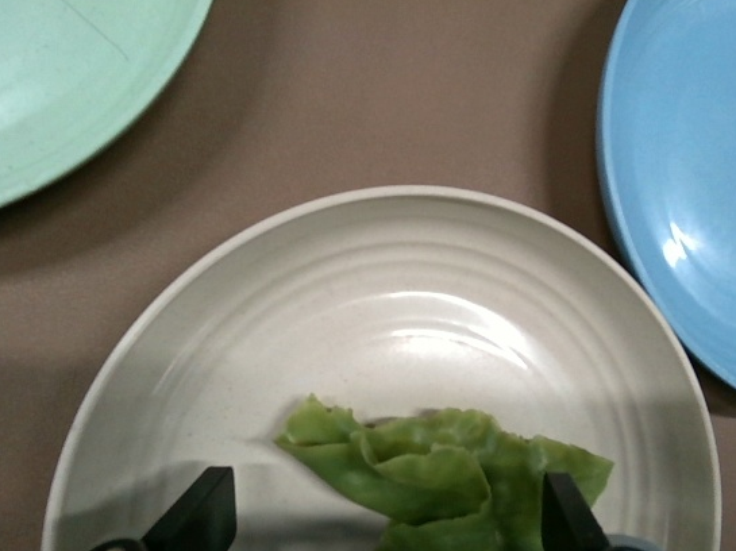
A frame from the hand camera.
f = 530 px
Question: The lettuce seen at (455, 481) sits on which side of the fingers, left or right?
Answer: right

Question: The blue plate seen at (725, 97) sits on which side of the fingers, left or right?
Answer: right

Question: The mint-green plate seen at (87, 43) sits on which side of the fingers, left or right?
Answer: left

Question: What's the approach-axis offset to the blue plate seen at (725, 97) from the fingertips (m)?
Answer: 0.059

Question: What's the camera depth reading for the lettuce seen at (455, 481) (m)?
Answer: 0.138

